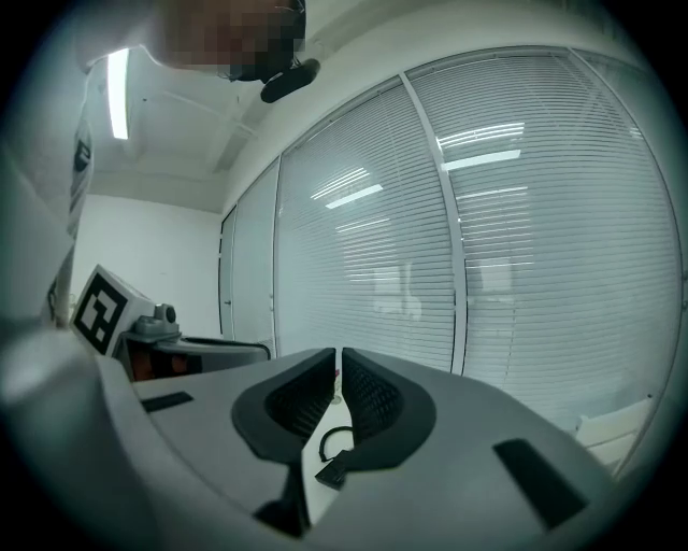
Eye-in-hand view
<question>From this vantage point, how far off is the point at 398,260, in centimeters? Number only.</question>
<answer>59.4</answer>
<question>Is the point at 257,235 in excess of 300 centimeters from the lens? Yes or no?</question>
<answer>no</answer>
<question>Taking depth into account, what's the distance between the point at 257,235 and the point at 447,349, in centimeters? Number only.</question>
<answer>156.5</answer>
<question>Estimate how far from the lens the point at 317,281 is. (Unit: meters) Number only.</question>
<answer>0.853</answer>
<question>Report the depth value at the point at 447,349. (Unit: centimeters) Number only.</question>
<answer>46.6</answer>
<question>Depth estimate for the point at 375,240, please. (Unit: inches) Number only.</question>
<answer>25.8</answer>
